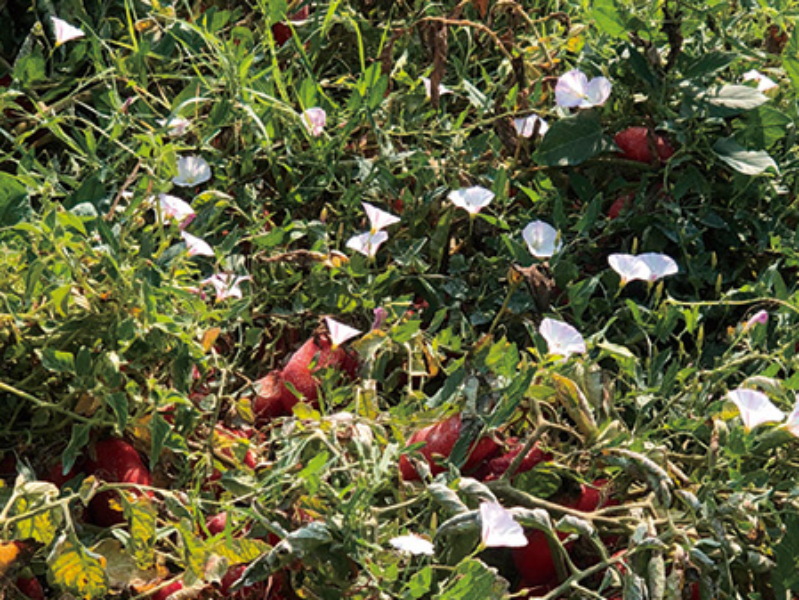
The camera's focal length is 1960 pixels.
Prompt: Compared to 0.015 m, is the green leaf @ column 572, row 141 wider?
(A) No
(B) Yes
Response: (B) Yes

